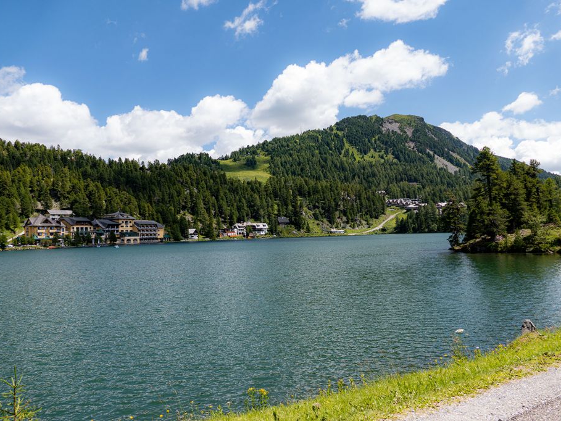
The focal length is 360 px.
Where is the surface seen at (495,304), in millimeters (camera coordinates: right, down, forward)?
(21714, 9521, 36213)

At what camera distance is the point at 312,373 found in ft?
72.0

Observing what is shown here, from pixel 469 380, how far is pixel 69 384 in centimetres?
2209

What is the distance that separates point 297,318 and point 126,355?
1559 centimetres

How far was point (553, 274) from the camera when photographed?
5066 centimetres

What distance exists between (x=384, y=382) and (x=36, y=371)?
22.4m

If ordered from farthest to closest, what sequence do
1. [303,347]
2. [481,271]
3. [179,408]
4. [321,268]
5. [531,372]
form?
[321,268] > [481,271] > [303,347] > [179,408] > [531,372]

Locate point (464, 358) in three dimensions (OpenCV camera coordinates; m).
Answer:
(10.42, 8.39, 20.34)

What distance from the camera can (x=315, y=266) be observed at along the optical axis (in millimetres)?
77398

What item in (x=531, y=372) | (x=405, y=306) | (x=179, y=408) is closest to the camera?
(x=531, y=372)

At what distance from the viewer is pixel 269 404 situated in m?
18.3

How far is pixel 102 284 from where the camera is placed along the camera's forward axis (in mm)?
59578

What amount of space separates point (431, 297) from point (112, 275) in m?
58.8

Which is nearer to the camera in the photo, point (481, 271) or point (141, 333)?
point (141, 333)

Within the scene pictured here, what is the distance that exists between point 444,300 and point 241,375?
87.6 feet

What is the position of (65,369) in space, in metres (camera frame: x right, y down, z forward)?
(-14.52, 10.74, 24.08)

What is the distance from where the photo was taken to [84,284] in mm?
59191

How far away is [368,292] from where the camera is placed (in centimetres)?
4579

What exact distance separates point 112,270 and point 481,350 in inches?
2966

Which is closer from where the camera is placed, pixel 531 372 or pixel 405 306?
pixel 531 372

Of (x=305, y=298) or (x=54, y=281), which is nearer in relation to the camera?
(x=305, y=298)

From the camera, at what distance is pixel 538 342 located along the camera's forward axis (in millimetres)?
19760

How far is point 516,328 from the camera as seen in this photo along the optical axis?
28.4 metres
